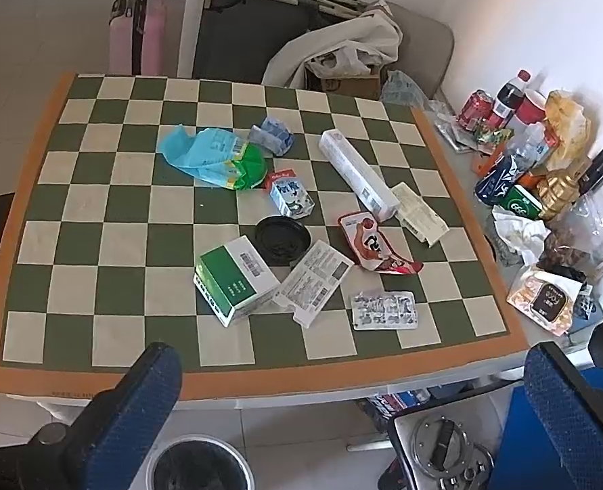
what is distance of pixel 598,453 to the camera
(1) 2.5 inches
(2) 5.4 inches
(1) 2.5 inches
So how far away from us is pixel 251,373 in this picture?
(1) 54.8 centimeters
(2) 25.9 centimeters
(1) 54.8 centimeters
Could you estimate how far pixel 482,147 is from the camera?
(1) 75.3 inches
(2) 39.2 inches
(2) 39.2 inches
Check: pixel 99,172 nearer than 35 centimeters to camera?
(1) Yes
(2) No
(2) No
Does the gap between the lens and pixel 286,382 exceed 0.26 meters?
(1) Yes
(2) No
(1) Yes
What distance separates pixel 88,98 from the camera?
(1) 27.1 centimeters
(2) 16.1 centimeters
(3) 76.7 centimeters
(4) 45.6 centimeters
(3) 76.7 centimeters
